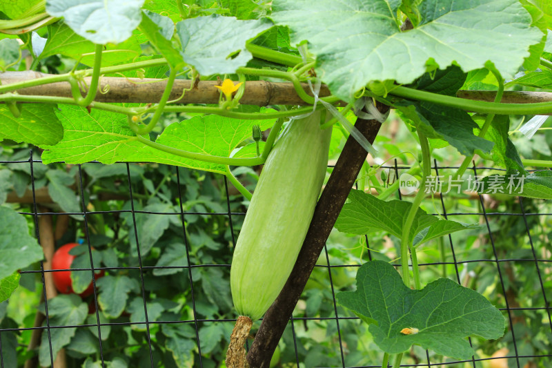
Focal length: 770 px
Tell me the distance between the camera and the large green leaf at (125, 144). Spell it out.
one hundred seven centimetres
Going by depth from the camera, is point (12, 88) the nearer one relative to point (83, 121)? Write 1 for yes and 0 for no.
1
How far does the camera sit from the pale green gourd? Spell it out.
ninety-six centimetres
I'd like the distance from the camera to point (268, 222). Spell it out.
ninety-six centimetres
Compute the depth of point (359, 20) in camera coordinates. Spell it out.
eighty-six centimetres
